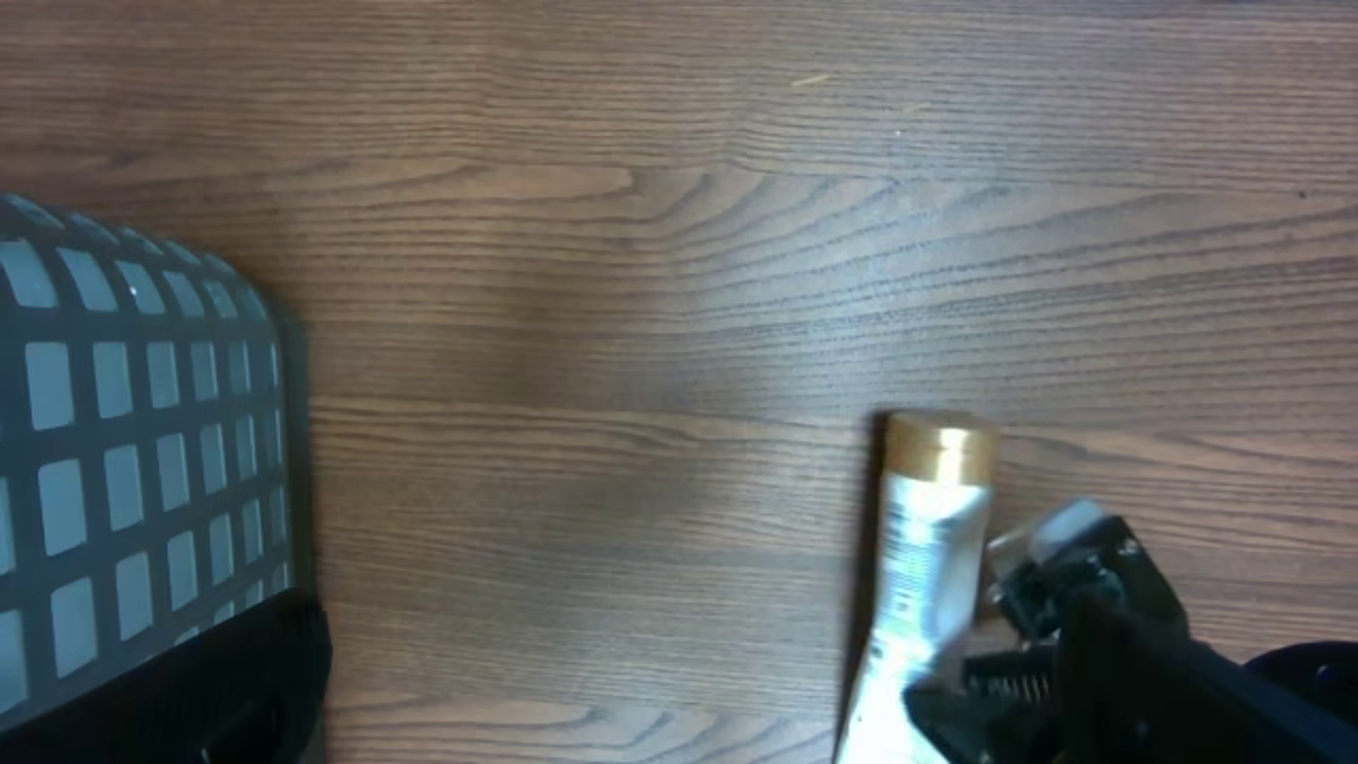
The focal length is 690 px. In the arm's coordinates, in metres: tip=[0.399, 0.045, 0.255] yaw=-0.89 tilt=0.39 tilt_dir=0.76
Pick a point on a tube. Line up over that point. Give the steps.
Tube: pixel (941, 442)
Spot straight below the gripper: (696, 416)
Error right in the picture ≈ 0.111 m
Error up in the picture ≈ -0.005 m
Picture right, in the arm's axes = (cos(yaw), sin(yaw)) = (cos(-0.89), sin(-0.89)) = (0.629, -0.777)
Picture up, in the arm's axes = (-sin(yaw), cos(yaw)) = (0.777, 0.629)
Move = error right · picture right + error up · picture up = 0.111 · (0.629, -0.777) + (-0.005) · (0.777, 0.629) = (0.066, -0.089) m
Goal = tip + move = (0.399, 0.045) + (0.066, -0.089) = (0.465, -0.044) m
Length of the move = √(0.066² + (-0.089)²) = 0.111 m
Lined up to begin with (within 0.02 m)? 0.111 ≥ 0.02, so no
